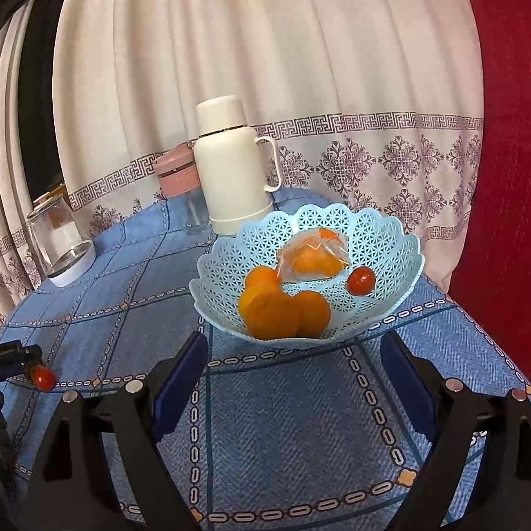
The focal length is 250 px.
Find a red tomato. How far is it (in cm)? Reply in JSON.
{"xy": [361, 281], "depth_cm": 22.9}
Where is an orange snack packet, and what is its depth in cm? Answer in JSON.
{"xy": [315, 253], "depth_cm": 23.6}
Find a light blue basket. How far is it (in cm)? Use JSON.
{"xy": [379, 244], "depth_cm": 26.4}
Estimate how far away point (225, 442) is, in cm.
13.3
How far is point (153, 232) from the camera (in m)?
0.514
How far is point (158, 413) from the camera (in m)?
0.062
